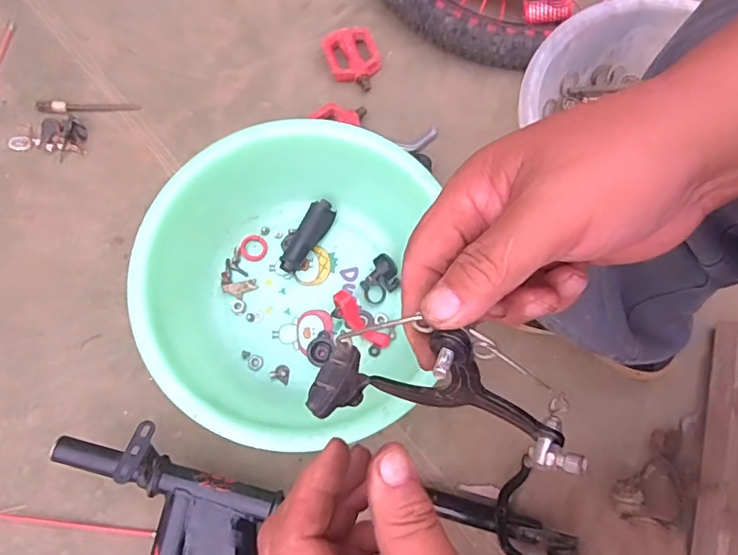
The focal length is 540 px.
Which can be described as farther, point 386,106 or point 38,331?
point 386,106

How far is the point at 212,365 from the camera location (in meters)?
0.616

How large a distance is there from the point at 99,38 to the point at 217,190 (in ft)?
1.130

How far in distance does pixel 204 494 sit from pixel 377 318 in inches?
10.96

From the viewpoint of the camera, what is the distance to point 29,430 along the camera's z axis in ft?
2.087

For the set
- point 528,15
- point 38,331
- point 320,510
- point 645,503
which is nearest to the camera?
point 320,510

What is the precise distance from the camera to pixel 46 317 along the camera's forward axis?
0.670m

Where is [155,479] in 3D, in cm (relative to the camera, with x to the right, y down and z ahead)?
(-22.4, 21.1, 56.8)

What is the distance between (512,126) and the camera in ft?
2.365

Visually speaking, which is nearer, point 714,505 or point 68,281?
point 714,505

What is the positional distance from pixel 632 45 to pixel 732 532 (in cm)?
60.9

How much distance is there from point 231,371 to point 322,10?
1.784ft

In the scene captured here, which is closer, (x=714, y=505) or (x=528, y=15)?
(x=714, y=505)

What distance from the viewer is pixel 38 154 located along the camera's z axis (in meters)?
0.729

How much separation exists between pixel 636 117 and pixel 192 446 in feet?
1.948

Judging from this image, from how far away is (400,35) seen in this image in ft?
2.607

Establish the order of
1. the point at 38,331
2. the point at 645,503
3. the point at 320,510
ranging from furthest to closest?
1. the point at 38,331
2. the point at 645,503
3. the point at 320,510

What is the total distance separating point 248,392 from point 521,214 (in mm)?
493

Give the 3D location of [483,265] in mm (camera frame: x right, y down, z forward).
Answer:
(42, -4, 197)

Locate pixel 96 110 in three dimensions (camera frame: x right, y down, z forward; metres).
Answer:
(-0.379, -0.232, 0.753)

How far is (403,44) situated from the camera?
79.2 cm

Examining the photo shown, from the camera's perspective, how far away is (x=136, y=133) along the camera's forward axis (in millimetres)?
747

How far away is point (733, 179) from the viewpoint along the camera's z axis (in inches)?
8.00
